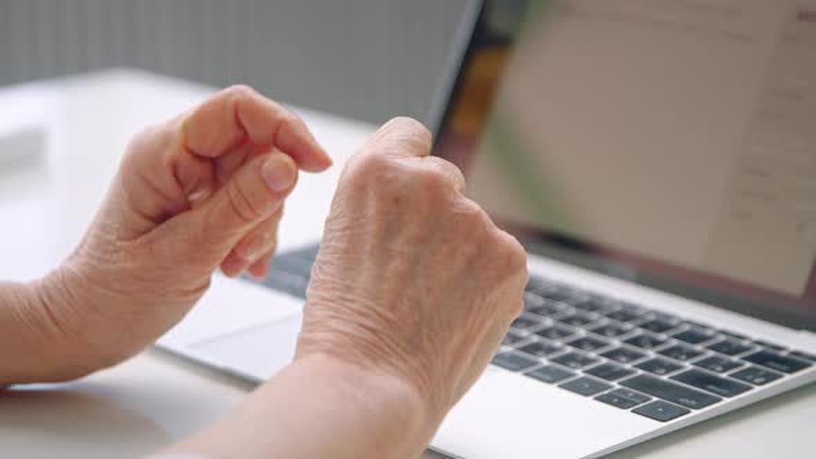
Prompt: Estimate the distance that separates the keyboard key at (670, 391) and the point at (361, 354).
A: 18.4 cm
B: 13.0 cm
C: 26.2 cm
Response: B

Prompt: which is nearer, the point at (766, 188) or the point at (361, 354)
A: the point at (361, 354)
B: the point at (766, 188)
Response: A

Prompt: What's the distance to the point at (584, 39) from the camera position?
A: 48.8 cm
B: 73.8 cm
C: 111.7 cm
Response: B

